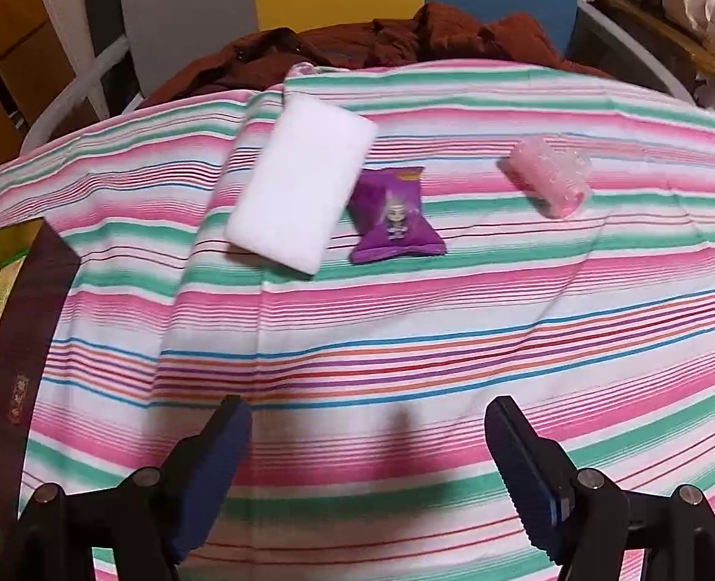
is there a striped tablecloth here
yep
Depth order question: does the surface at (434, 495) come after the surface at (245, 275) going away from the camera?
nope
Where in the image do you see the pink hair roller, and how far from the camera (in centimeters)?
(549, 177), 23.3 centimeters
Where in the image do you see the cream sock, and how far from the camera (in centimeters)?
cream sock not visible
Locate the dark red garment and estimate the distance from the camera (centimeters).
(369, 41), 63.1 centimeters
